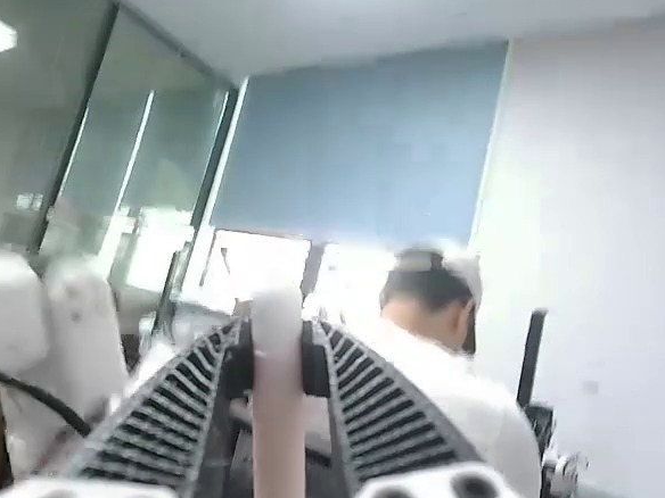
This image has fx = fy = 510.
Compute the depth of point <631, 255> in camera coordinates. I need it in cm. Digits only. 199.7
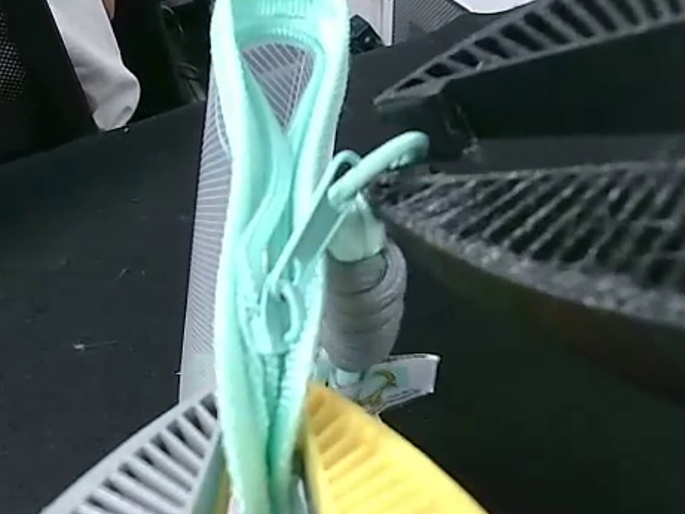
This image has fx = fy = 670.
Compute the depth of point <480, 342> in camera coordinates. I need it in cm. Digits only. 31.8
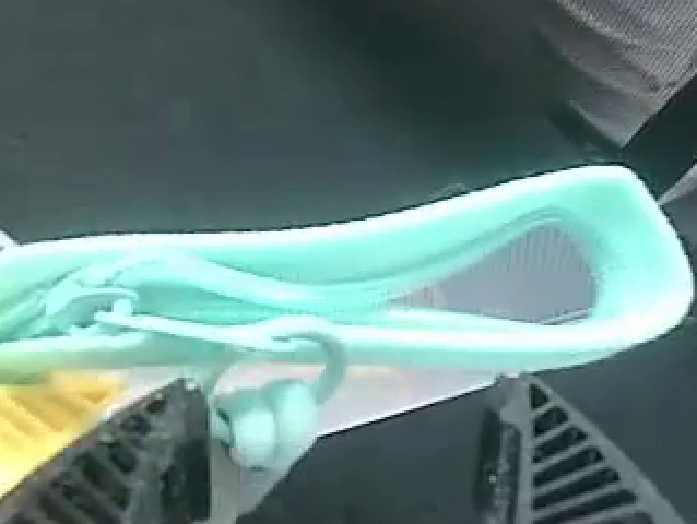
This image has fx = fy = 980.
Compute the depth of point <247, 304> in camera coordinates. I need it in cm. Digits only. 14.3
